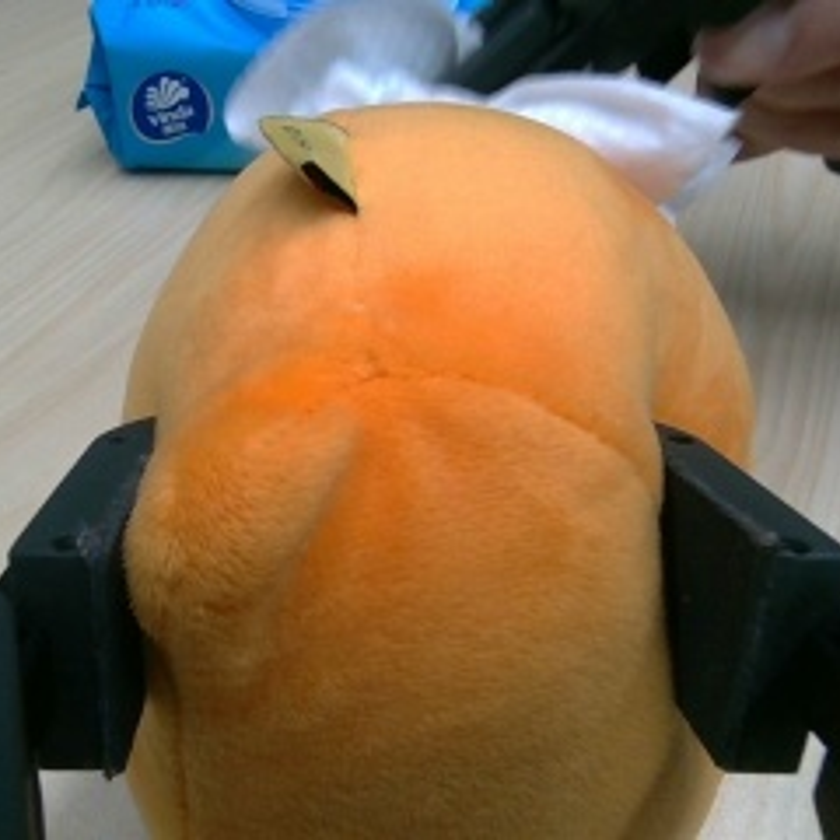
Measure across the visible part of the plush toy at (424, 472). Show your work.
Actual size: about 4.9 cm
Edge pixels: (148, 472), (656, 472)
Apparent size = 656 - 148 = 508 px
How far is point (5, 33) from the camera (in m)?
0.490
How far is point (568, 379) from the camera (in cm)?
6.9
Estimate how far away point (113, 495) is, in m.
0.076
